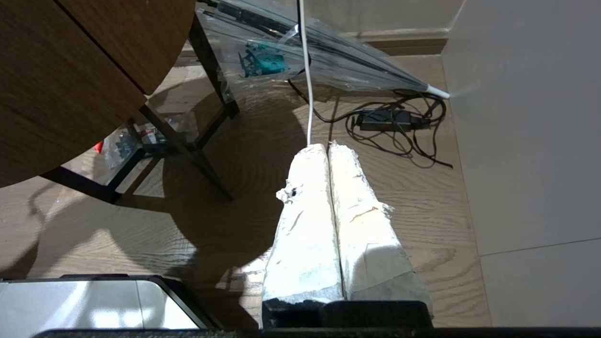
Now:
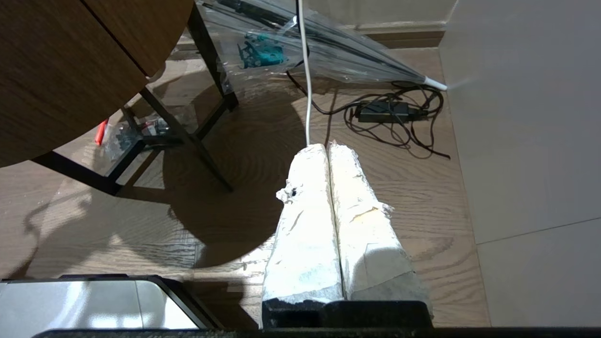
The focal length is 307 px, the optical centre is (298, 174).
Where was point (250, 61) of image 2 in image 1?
[251, 70]
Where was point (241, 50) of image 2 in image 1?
[242, 58]
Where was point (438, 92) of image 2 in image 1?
[440, 101]
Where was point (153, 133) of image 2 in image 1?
[153, 140]
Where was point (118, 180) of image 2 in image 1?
[117, 189]
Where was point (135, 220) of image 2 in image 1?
[134, 229]
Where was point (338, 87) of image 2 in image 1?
[339, 95]
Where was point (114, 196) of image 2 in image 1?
[113, 205]
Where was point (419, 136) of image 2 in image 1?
[421, 144]
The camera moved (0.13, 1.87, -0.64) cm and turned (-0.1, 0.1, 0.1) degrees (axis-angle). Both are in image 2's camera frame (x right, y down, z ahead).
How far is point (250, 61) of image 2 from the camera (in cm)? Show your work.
Same point in image 1: (251, 70)
Lens distortion: small
With the camera's turn undone = (251, 70) rotated by (0.1, -0.1, -0.1) degrees = (250, 69)
Parallax in y = 69 - 61 = 8 px, too small to triangulate
Estimated depth ≈ 63.5 cm
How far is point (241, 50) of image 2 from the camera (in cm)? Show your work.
Same point in image 1: (242, 58)
Lens distortion: small
With the camera's turn undone = (242, 58) rotated by (0.1, -0.1, -0.1) degrees = (241, 57)
Parallax in y = 57 - 50 = 7 px, too small to triangulate
Estimated depth ≈ 63.0 cm
